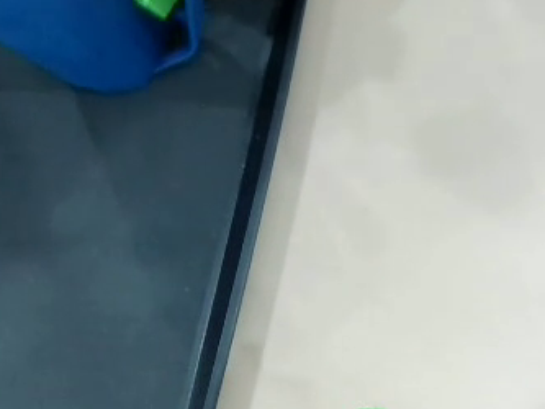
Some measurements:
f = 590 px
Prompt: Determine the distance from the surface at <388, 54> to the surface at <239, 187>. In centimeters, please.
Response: 9.4 cm

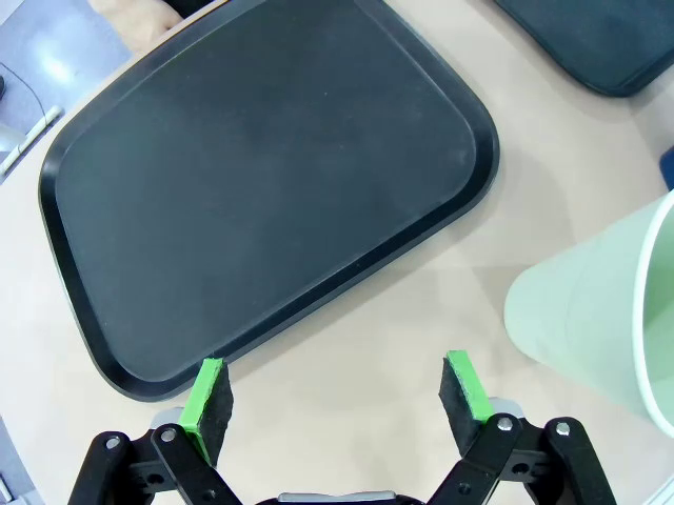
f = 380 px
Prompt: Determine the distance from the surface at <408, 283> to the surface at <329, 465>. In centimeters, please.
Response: 13.7 cm

